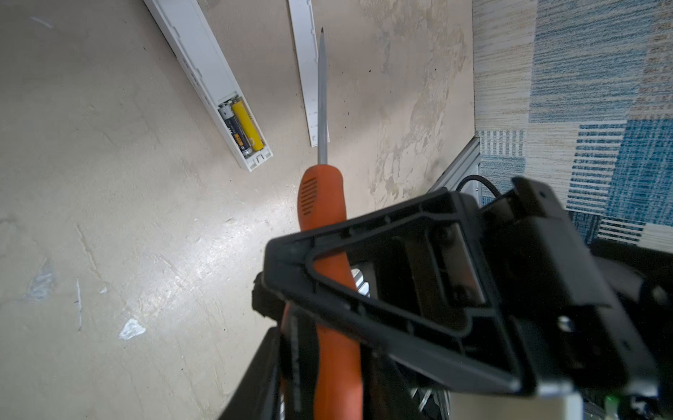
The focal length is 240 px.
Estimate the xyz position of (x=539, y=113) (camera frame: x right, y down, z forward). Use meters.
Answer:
(0.445, -0.201, 0.558)

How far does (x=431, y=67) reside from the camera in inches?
17.54

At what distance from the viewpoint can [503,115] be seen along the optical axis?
60.4 centimetres

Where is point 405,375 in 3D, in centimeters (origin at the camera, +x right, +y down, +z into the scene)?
(2.4, 5.4, 8.9)

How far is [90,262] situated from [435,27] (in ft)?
1.823

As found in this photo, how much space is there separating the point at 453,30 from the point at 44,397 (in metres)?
0.703

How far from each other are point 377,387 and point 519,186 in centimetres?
8.5

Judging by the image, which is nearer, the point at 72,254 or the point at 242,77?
the point at 72,254

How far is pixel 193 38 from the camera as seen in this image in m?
0.170

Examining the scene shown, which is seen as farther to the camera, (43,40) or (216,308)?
(216,308)

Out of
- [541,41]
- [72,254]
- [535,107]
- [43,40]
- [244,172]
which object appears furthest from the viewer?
[535,107]

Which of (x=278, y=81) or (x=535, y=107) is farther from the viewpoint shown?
(x=535, y=107)

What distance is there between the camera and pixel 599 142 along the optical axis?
523 mm

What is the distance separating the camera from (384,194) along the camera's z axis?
0.417 m

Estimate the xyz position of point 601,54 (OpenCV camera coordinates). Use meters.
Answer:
(0.469, -0.259, 0.456)

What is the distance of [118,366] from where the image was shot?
0.649 ft

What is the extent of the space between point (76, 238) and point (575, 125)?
0.797 metres

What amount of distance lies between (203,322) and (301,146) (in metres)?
0.205

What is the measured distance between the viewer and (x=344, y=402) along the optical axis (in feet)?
0.232

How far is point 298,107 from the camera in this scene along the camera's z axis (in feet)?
0.879

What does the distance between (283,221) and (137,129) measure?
158 mm

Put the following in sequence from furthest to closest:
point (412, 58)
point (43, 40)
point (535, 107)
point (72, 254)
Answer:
point (535, 107)
point (412, 58)
point (72, 254)
point (43, 40)

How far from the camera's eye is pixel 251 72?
0.226m
